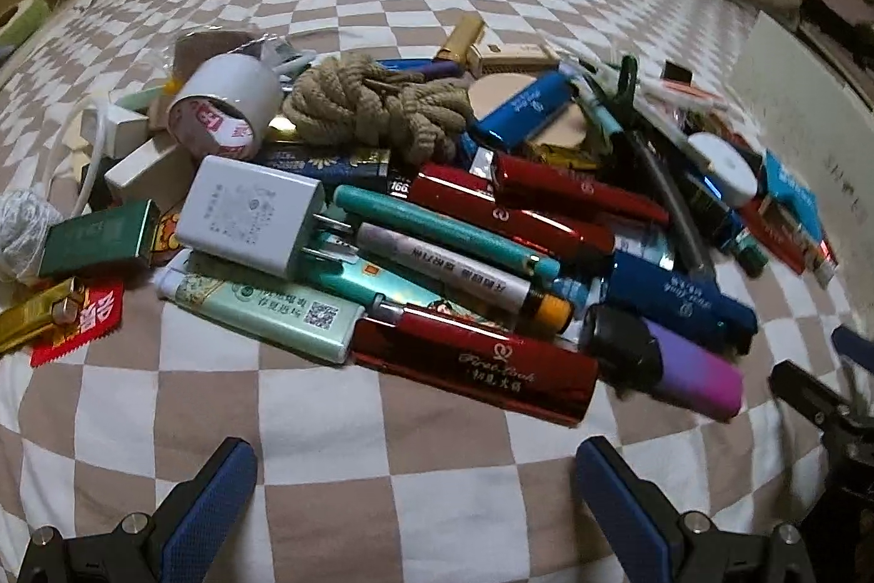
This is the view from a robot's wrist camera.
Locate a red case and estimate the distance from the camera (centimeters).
column 472, row 369, 11.6 centimeters
